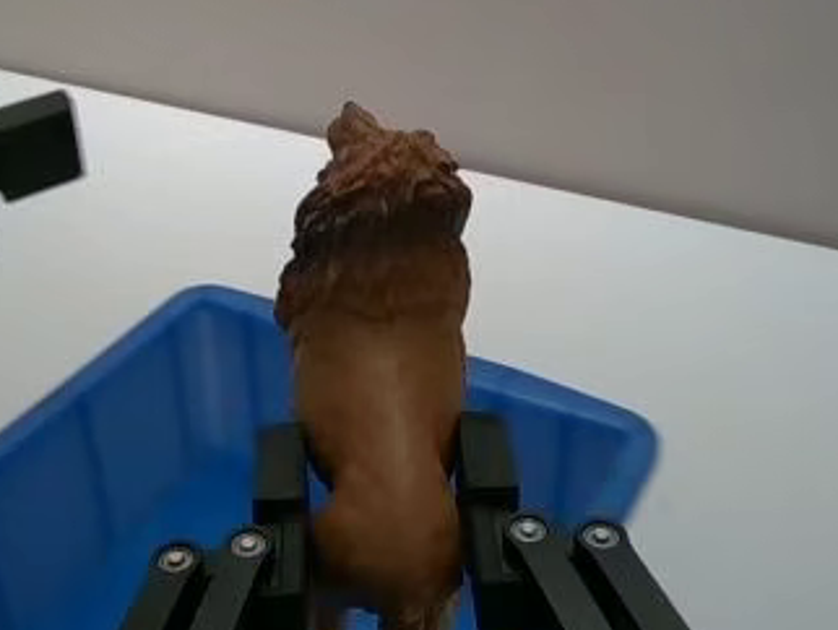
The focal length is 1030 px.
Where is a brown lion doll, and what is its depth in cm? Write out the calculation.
Location: (376, 321)
Endpoints: (295, 379), (464, 385)
Span in pixels = sqrt((464 - 295)**2 + (385 - 379)**2) = 169 px
Physical span ~ 2.8 cm
Distance = focal length * physical span / span in pixels = 1030 * 2.8 / 169 = 17.1 cm
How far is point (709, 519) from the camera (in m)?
0.371
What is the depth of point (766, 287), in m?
0.496
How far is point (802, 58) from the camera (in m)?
0.504
